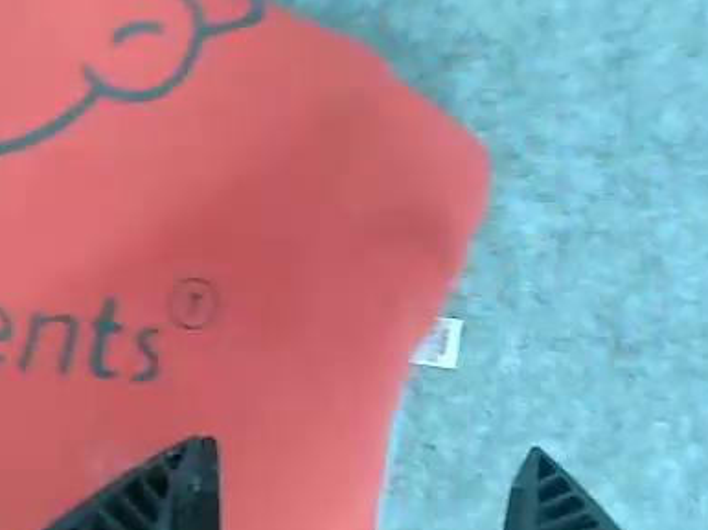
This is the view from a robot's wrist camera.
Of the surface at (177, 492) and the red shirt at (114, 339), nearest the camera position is the surface at (177, 492).
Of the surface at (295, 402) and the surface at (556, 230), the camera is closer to the surface at (295, 402).
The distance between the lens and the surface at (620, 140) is 30.7 centimetres.
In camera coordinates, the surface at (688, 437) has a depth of 31.6 centimetres.
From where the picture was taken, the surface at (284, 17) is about 21.4 centimetres away.
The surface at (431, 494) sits 26.5 centimetres from the camera.
